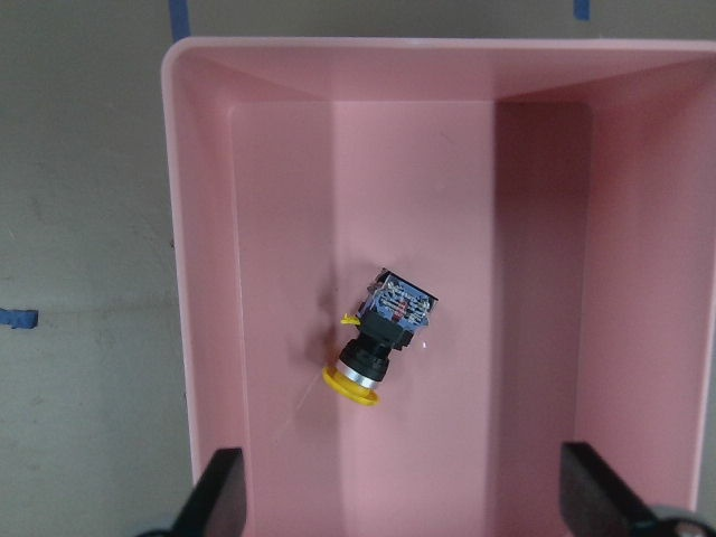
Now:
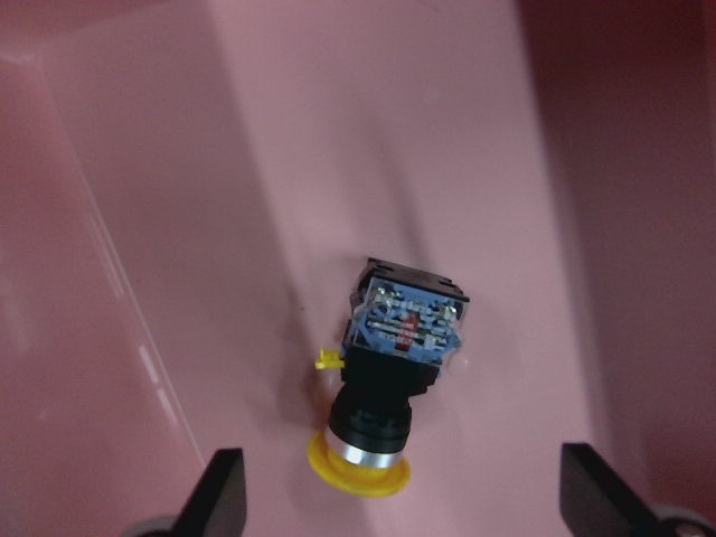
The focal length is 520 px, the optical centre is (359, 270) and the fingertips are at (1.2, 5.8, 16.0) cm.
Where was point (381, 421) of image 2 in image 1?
[374, 359]
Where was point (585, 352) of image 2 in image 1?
[495, 356]
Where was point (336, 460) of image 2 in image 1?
[339, 377]
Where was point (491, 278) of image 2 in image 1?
[450, 296]
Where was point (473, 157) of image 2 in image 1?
[455, 226]
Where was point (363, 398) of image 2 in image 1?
[366, 344]
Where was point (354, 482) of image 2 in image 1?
[348, 391]
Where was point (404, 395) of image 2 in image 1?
[389, 347]
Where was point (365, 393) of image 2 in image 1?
[368, 341]
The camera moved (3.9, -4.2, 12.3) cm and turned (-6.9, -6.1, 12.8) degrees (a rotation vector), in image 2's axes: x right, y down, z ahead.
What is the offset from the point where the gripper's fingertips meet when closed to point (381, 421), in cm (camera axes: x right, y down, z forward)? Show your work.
Same point in image 1: (374, 359)
Lens distortion: small
Without the rotation = (374, 359) rotated by (6.9, 6.1, -12.8) degrees = (441, 285)
Disparity in y = 285 - 421 = -136 px
Pixels from centre = 285 - 270 = 15 px
Depth = (focal length * move down - pixels from centre * move ahead) / disparity = (520 * (-4.2) - 15 * 12.3) / (-136) = (-2184 - 184.5) / (-136) = -2368.5 / (-136) = 17.4 cm
Right of the camera = (x - centre x) * depth / focal length = (381 - 359) * 17.4 / 520 = 0.7 cm
Down from the camera = (y - centre y) * depth / focal length = (421 - 270) * 17.4 / 520 = 5.1 cm
Offset = (right, down, depth) - fingertips = (0.7, 5.1, 17.4) - (1.2, 5.8, 16.0) = (-0.5, -0.7, 1.4) cm
If I closed now, would that point be between the fingertips? maybe
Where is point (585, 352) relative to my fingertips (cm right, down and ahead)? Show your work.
Same point in image 1: (495, 356)
Lens distortion: small
Without the rotation = (495, 356) rotated by (6.9, 6.1, -12.8) degrees = (563, 256)
Disparity in y = 256 - 352 = -96 px
Pixels from centre = 256 - 270 = -14 px
Depth = (focal length * move down - pixels from centre * move ahead) / disparity = (520 * (-4.2) - (-14) * 12.3) / (-96) = (-2184 - (-172.2)) / (-96) = -2011.8 / (-96) = 21.0 cm
Right of the camera = (x - centre x) * depth / focal length = (585 - 359) * 21.0 / 520 = 9.1 cm
Down from the camera = (y - centre y) * depth / focal length = (352 - 270) * 21.0 / 520 = 3.3 cm
Offset = (right, down, depth) - fingertips = (9.1, 3.3, 21.0) - (1.2, 5.8, 16.0) = (7.9, -2.5, 5.0) cm
If I closed now, would that point be between the fingertips? no
